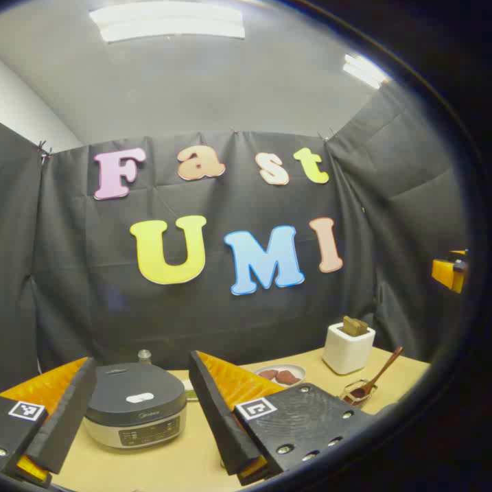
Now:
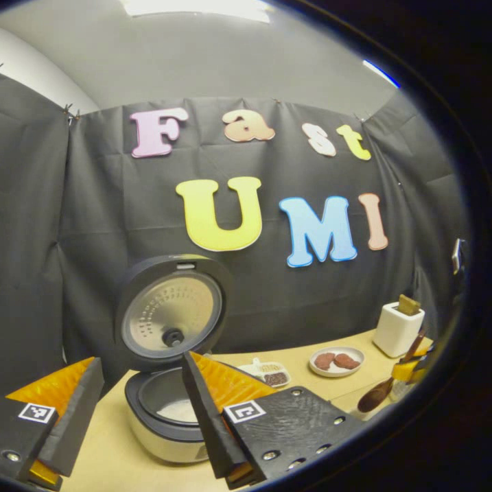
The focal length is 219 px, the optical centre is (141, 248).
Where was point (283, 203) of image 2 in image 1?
[228, 237]
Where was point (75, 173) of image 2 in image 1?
[45, 213]
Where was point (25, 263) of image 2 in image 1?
[4, 293]
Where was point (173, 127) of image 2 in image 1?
[131, 169]
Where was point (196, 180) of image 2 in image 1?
[148, 220]
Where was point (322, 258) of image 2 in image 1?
[267, 285]
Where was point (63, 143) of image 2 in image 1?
[36, 183]
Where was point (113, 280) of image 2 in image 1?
[78, 308]
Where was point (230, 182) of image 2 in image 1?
[178, 222]
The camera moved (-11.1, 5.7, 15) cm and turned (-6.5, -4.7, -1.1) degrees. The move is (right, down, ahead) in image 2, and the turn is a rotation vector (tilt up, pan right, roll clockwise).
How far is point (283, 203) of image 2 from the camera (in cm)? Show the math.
In image 1: (228, 237)
Lens distortion: too large to triangulate
Depth by eye ≈ 75.8 cm
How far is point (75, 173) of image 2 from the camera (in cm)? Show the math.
In image 1: (45, 213)
Lens distortion: too large to triangulate
Depth by eye ≈ 100.8 cm
